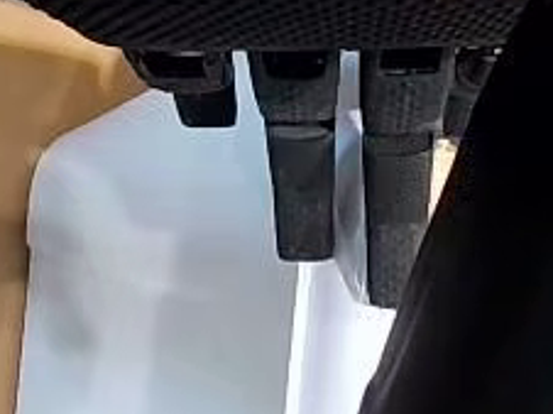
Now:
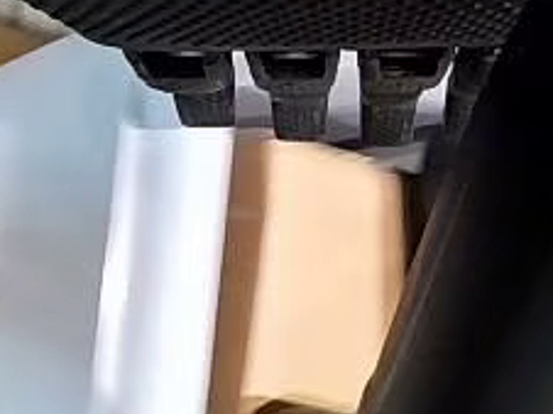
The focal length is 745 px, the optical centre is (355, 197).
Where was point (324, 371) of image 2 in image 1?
hidden
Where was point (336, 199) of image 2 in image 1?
hidden
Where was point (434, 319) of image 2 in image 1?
on the gripper
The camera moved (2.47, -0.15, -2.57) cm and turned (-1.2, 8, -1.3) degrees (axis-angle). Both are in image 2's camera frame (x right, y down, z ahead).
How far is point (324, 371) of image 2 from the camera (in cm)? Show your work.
In image 1: hidden, so can't triangulate
Depth ≈ 42.1 cm
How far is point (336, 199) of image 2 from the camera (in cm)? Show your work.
In image 1: hidden, so can't triangulate
Depth ≈ 42.4 cm
